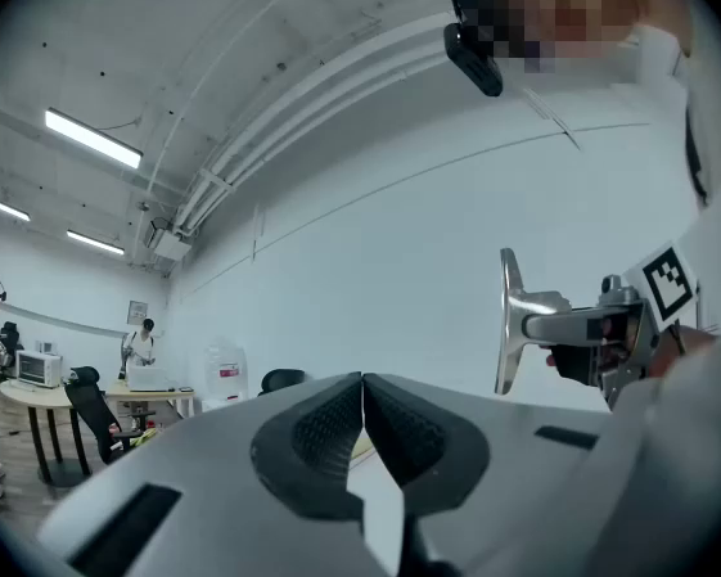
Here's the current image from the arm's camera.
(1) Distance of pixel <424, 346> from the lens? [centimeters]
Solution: 83.2 centimeters, roughly.
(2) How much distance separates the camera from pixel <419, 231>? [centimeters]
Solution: Looks like 93.5 centimeters.
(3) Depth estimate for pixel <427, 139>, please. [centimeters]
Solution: I'd say 100.1 centimeters.
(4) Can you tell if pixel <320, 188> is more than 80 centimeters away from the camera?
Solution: yes
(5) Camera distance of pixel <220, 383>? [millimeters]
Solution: It's roughly 1297 millimeters from the lens.
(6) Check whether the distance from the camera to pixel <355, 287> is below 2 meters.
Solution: yes
